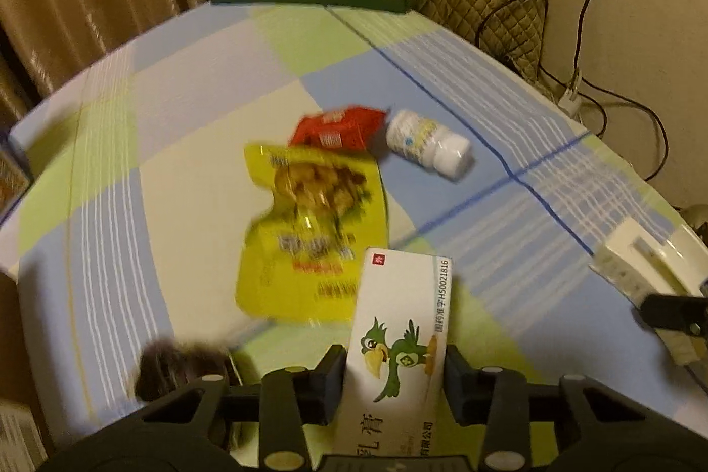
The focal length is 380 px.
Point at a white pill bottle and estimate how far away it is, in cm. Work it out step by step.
Position in the image: (430, 146)
Endpoints: (417, 163), (437, 122)
Span in pixels = sqrt((437 - 417)^2 + (163 - 122)^2) = 46 px
Actual span: about 2.7 cm
Depth = focal length * actual span / span in pixels = 380 * 2.7 / 46 = 22.3 cm
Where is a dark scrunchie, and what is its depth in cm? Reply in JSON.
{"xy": [177, 366], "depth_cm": 14.1}
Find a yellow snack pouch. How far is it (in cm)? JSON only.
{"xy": [314, 224], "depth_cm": 18.5}
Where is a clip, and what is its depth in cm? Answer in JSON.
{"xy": [653, 260], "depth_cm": 16.9}
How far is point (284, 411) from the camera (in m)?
0.076
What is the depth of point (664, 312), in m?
0.146
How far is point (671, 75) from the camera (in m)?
0.482
